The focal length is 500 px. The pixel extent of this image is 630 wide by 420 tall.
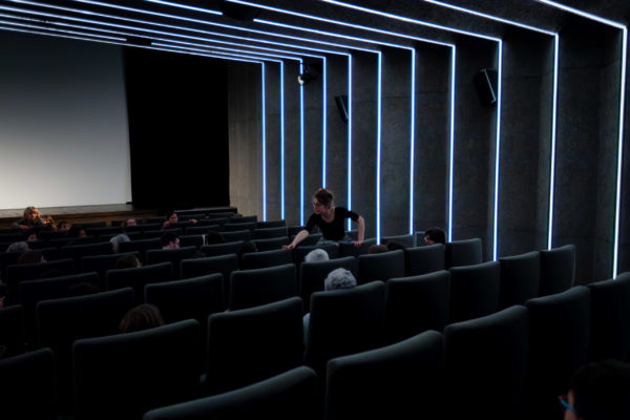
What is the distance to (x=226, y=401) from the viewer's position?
1413 mm

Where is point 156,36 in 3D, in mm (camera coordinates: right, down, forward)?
(-2665, -2931, 8406)

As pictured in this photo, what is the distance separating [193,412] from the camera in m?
1.37

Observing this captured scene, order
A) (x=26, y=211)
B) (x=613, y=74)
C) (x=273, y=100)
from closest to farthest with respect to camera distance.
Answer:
(x=613, y=74), (x=26, y=211), (x=273, y=100)

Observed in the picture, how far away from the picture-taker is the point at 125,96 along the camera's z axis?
47.0 feet

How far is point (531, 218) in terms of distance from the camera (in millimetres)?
6855

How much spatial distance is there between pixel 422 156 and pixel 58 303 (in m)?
6.63

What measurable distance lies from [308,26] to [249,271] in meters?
4.99

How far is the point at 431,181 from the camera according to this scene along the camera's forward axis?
27.9 ft

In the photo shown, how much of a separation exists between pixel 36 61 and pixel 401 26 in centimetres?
1035

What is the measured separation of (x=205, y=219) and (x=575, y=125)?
6403 mm

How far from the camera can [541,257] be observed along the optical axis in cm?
411

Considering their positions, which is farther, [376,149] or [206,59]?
[206,59]

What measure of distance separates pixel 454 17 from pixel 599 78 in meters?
1.94

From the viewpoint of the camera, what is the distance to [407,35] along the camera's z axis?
24.0 ft

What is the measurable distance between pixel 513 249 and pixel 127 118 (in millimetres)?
11504

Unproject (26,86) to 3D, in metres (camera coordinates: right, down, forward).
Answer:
(-7.46, -3.19, 12.89)

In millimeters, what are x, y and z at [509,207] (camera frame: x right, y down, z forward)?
(2740, -37, 7012)

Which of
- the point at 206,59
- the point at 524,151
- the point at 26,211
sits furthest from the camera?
the point at 206,59

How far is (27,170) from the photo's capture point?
42.6 feet

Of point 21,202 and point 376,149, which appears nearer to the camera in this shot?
point 376,149

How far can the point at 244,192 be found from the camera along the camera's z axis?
13.7 meters

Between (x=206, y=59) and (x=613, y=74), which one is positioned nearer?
(x=613, y=74)
